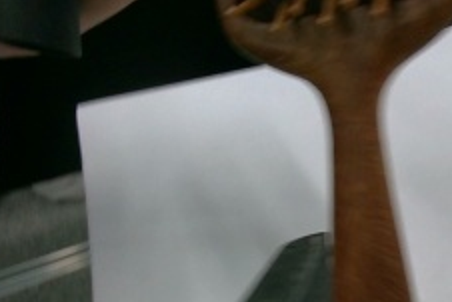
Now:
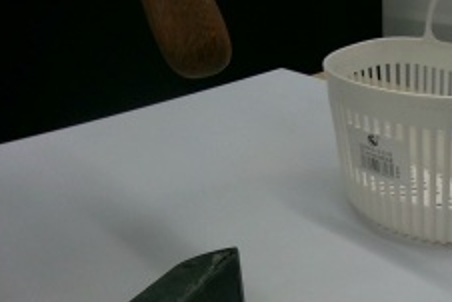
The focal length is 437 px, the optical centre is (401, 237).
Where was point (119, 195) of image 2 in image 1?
hidden
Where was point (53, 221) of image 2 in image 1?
[308, 175]
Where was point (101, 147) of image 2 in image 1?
hidden
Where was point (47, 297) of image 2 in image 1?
hidden
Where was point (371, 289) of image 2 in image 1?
out of view
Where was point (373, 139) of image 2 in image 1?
out of view
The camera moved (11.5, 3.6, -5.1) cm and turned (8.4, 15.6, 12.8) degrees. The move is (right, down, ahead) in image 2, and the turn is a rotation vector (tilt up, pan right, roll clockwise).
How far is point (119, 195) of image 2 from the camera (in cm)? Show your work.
Same point in image 1: hidden, so can't triangulate
Estimated depth ≈ 35.4 cm
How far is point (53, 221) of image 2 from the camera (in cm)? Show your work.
Same point in image 1: (308, 175)
Lens distortion: small
Corrected for the turn = (308, 175) rotated by (-8.4, -15.6, -12.8) degrees = (169, 275)
Disparity in x = 169 - 53 = 116 px
Pixels from centre = 169 - 401 = -232 px
Depth = (focal length * move right - pixels from centre * move ahead) / disparity = (437 * 11.5 - (-232) * (-5.1)) / 116 = (5025.5 - 1183.2) / 116 = 3842.3 / 116 = 33.1 cm
